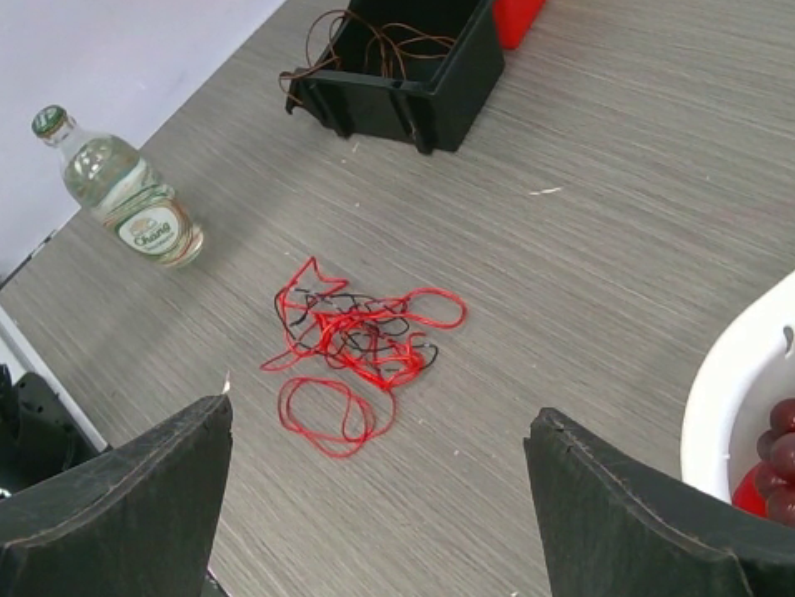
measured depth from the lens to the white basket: 0.254 meters.
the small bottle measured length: 0.167 meters.
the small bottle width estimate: 0.060 meters.
